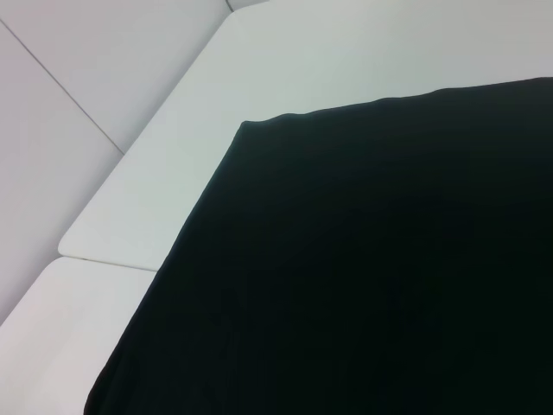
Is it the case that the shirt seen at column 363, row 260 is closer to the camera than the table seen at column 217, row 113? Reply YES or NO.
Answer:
YES
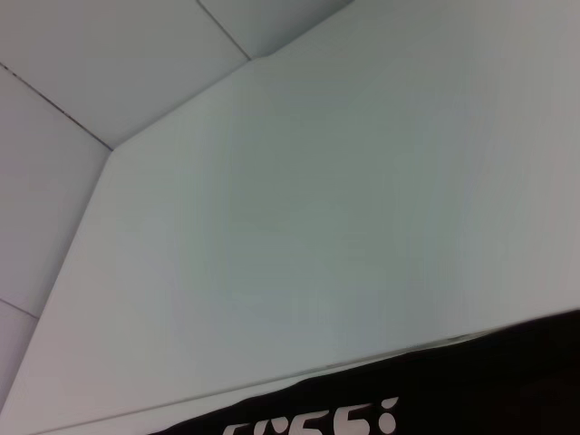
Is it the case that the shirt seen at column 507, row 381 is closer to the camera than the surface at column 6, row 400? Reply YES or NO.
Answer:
YES
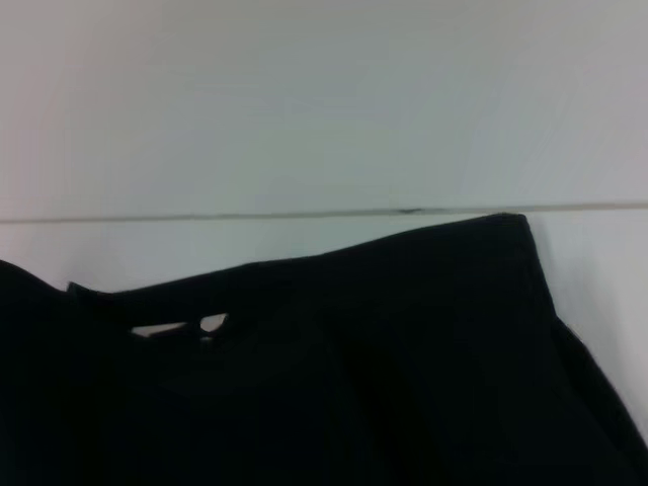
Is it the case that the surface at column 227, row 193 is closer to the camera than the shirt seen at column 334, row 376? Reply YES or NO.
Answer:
NO
